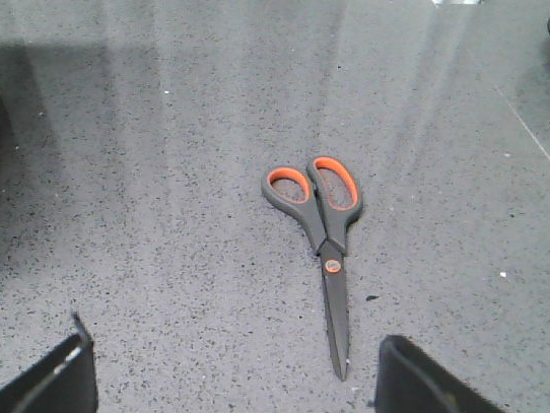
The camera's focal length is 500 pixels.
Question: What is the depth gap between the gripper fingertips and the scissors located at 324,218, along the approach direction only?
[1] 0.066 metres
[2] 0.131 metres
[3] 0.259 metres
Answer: 3

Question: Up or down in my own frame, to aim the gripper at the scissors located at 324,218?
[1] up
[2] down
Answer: 2

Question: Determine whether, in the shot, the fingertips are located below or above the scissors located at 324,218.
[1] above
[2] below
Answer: 2

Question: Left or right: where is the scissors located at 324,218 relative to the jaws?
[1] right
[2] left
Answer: 1

